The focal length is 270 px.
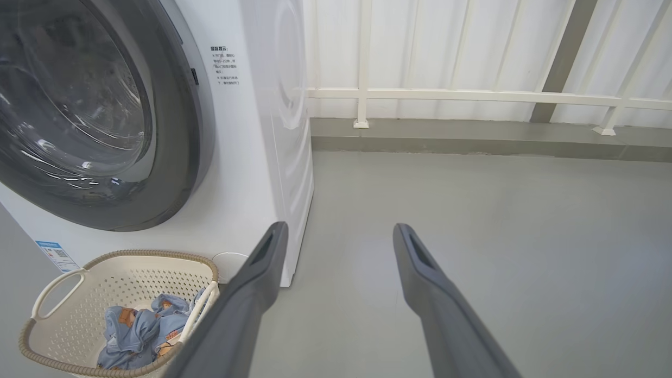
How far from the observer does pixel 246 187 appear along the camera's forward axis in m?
0.439

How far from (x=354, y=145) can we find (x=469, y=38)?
62.9 centimetres

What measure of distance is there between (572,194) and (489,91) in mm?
520

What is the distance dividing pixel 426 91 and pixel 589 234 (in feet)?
2.429

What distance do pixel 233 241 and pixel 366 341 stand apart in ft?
1.030

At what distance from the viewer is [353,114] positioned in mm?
1275

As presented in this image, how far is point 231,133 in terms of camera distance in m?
0.386

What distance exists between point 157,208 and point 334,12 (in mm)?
984

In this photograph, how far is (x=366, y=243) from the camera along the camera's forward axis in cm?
72.9

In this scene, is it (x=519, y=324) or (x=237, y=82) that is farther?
(x=519, y=324)

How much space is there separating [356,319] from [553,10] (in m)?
1.311

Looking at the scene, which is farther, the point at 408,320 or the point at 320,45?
the point at 320,45

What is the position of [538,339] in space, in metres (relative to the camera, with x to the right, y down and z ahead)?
(0.383, 0.284, 0.506)

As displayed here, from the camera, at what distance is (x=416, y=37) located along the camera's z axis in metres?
1.074

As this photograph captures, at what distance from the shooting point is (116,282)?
53.7 centimetres

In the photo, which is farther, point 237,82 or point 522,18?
point 522,18

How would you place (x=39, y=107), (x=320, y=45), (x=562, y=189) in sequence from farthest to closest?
(x=320, y=45)
(x=562, y=189)
(x=39, y=107)

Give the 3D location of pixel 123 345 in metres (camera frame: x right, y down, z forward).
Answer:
(-0.352, 0.260, 0.430)

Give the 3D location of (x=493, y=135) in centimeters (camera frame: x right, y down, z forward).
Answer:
(67.7, -23.1, 116.7)

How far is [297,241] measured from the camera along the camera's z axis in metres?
0.652

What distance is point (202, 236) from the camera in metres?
0.509

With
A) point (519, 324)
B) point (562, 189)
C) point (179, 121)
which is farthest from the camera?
point (562, 189)

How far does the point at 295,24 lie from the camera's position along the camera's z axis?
21.23 inches
